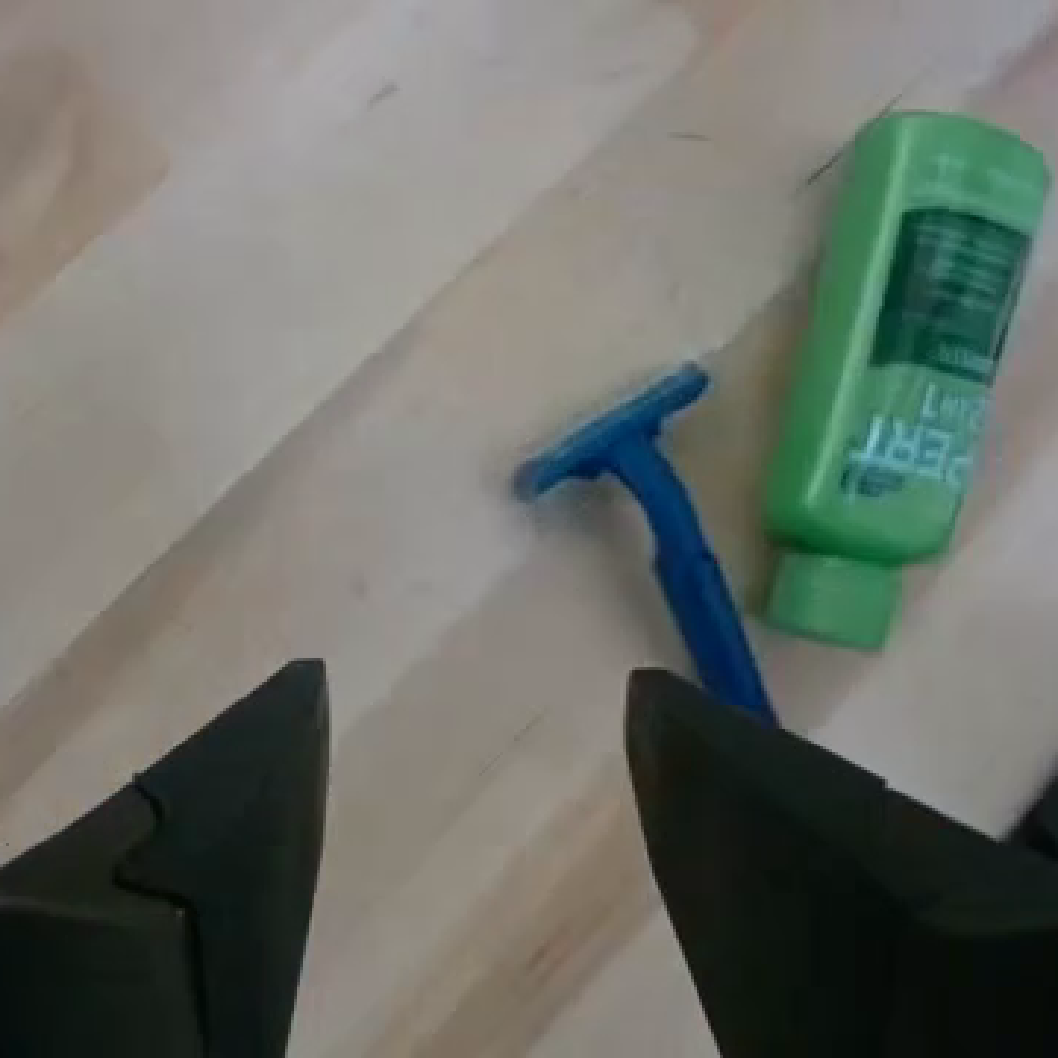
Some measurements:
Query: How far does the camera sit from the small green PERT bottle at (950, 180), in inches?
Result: 6.7 in
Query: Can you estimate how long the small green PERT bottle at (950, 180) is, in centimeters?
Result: 9.8 cm
